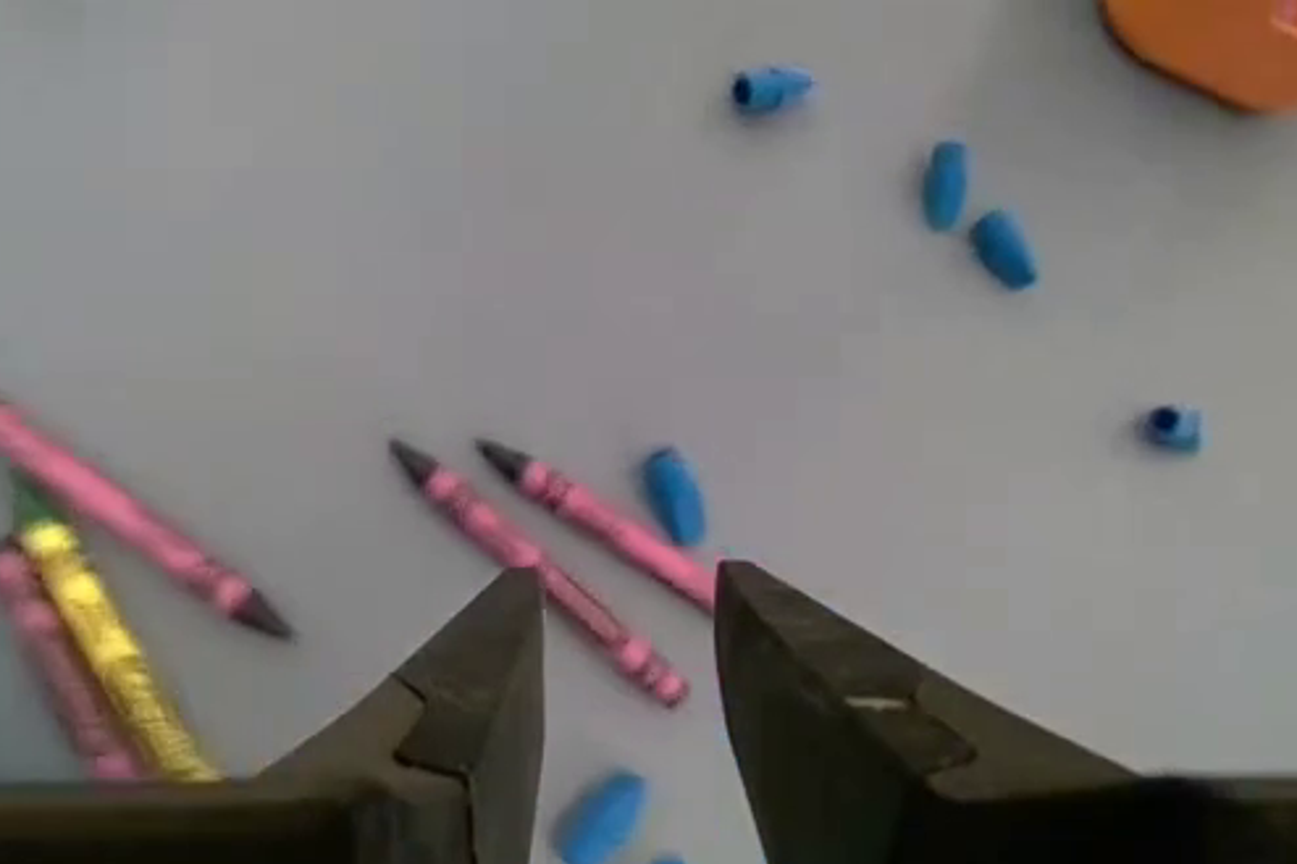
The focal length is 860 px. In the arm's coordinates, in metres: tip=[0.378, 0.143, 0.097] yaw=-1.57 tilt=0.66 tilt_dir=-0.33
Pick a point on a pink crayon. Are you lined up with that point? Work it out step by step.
Pink crayon: at (502, 539)
Going straight down, the gripper lands at: (484, 650)
Error right in the image ≈ 0.003 m
Error up in the image ≈ 0.026 m
Image right, in the arm's axes = (cos(yaw), sin(yaw)) = (cos(-1.57), sin(-1.57)) = (0.001, -1.000)
Image up, in the arm's axes = (-sin(yaw), cos(yaw)) = (1.000, 0.001)
Move = error right * image right + error up * image up = 0.003 * (0.001, -1.000) + 0.026 * (1.000, 0.001) = (0.026, -0.003) m
New position = tip + move = (0.378, 0.143) + (0.026, -0.003) = (0.404, 0.140) m
Distance to move = sqrt(0.026^2 + (-0.003)^2) = 0.026 m
Lined up (within 0.02 m)? 0.026 >= 0.02, so no
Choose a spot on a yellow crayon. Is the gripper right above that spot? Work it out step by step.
Yellow crayon: at (111, 652)
Going straight down, the gripper lands at: (484, 650)
Error right in the image ≈ -0.080 m
Error up in the image ≈ -0.002 m
Image right, in the arm's axes = (cos(yaw), sin(yaw)) = (cos(-1.57), sin(-1.57)) = (0.001, -1.000)
Image up, in the arm's axes = (-sin(yaw), cos(yaw)) = (1.000, 0.001)
Move = error right * image right + error up * image up = -0.080 * (0.001, -1.000) + (-0.002) * (1.000, 0.001) = (-0.002, 0.080) m
New position = tip + move = (0.378, 0.143) + (-0.002, 0.080) = (0.376, 0.223) m
Distance to move = sqrt((-0.002)^2 + 0.080^2) = 0.080 m
Lined up (within 0.02 m)? 0.080 >= 0.02, so no
